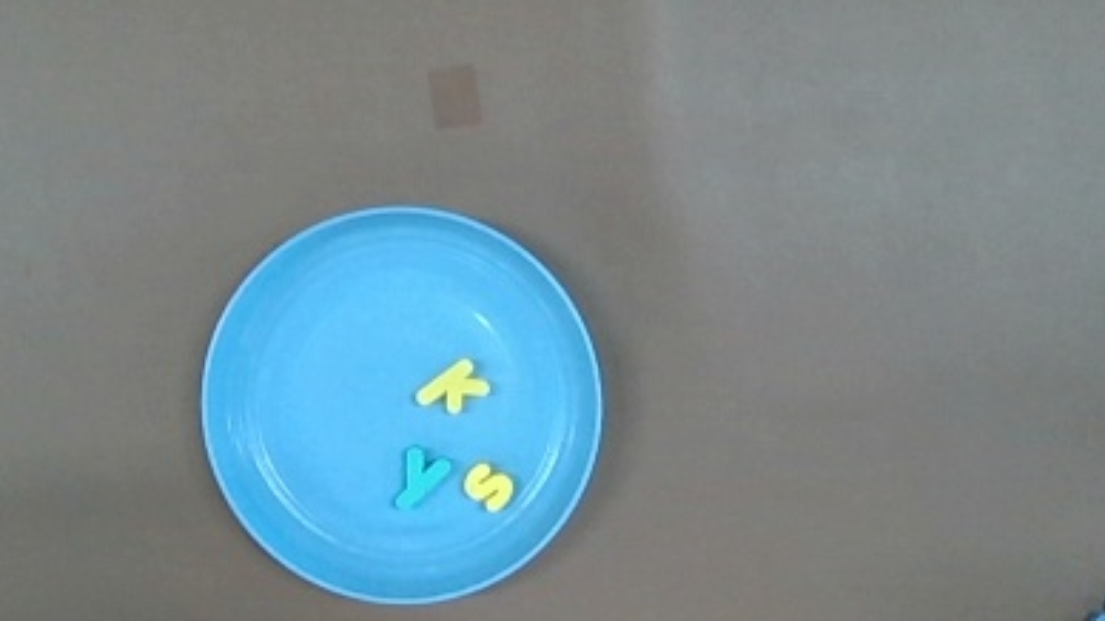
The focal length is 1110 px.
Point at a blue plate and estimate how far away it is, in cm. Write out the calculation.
Position in the image: (348, 320)
Edges: (203, 405), (602, 405)
Size in pixels = 602 − 203 = 399 px
Actual size ≈ 19.8 cm
Distance = focal length × actual size ÷ size in pixels = 1110 × 19.8 ÷ 399 = 55.1 cm
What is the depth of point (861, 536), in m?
0.58
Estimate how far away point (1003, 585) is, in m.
0.58
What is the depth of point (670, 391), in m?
0.57
